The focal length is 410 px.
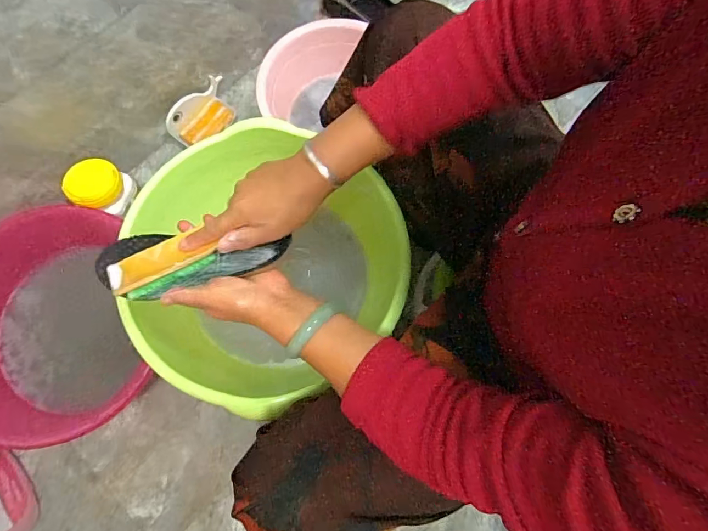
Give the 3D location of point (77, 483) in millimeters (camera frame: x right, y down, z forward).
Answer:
(-488, 384, 727)

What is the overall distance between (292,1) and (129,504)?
1032 mm

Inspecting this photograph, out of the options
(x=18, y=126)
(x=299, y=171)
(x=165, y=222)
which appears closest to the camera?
(x=299, y=171)

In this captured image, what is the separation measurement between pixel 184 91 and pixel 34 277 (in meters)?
0.454

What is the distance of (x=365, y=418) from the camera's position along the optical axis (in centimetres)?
33.6

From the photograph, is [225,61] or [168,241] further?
[225,61]

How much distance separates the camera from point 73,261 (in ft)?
2.495

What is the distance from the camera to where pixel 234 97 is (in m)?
0.925

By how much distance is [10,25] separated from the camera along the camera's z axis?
537 millimetres

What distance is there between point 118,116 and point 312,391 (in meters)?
0.644

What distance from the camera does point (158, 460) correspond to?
2.407 ft

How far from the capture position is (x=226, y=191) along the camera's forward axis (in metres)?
0.609

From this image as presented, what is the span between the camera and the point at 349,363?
1.163 feet

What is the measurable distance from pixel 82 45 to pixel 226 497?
767mm

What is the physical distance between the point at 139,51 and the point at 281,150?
1.161 feet

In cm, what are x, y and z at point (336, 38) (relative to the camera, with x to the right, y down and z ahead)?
(-3.5, -45.9, 83.6)

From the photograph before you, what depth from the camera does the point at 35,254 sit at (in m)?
0.770

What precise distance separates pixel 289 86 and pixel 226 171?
1.232 ft

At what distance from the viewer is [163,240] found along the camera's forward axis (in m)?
0.432

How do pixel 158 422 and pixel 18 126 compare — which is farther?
pixel 158 422

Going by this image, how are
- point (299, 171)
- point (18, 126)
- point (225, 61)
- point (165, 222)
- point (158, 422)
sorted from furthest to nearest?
point (225, 61) → point (158, 422) → point (18, 126) → point (165, 222) → point (299, 171)

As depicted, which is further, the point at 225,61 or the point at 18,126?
the point at 225,61

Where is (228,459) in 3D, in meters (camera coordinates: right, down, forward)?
(-0.220, 0.339, 0.721)
